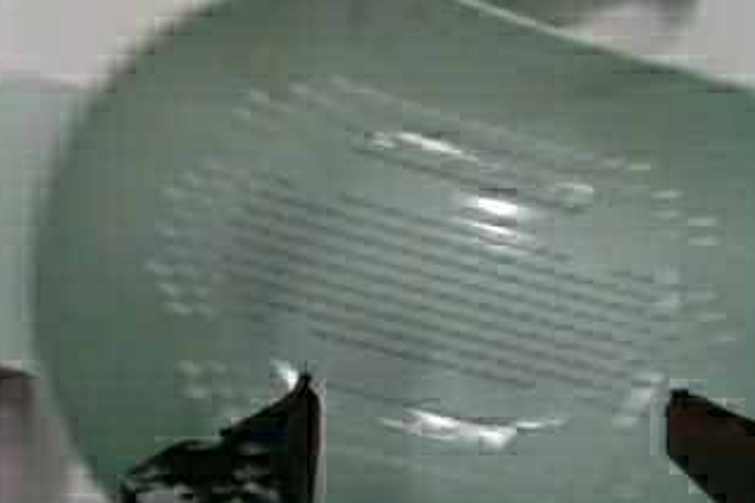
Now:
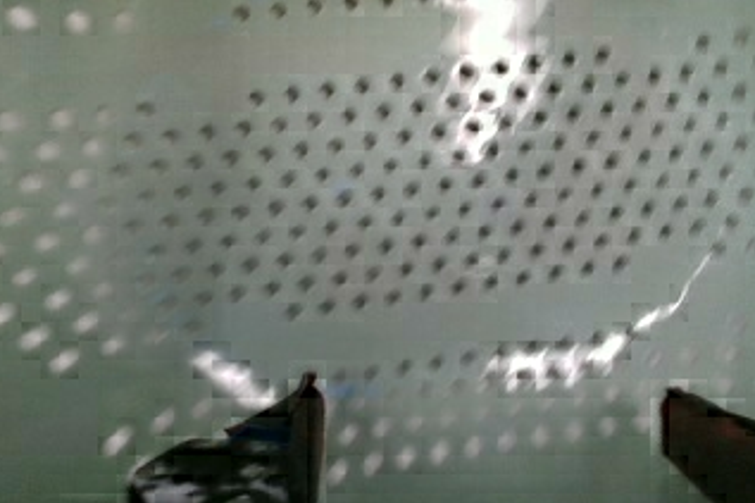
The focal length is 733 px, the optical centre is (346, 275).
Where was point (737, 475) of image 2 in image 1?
on the gripper
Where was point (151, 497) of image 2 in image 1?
on the gripper
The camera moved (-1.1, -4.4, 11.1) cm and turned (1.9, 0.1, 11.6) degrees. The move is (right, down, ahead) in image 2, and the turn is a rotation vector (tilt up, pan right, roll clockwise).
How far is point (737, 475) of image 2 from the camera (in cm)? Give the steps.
Same point in image 1: it moves with the camera, so can't triangulate
Depth by eye: about 14.1 cm
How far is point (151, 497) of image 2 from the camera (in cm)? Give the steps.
Same point in image 1: it moves with the camera, so can't triangulate
Depth by eye: about 10.5 cm
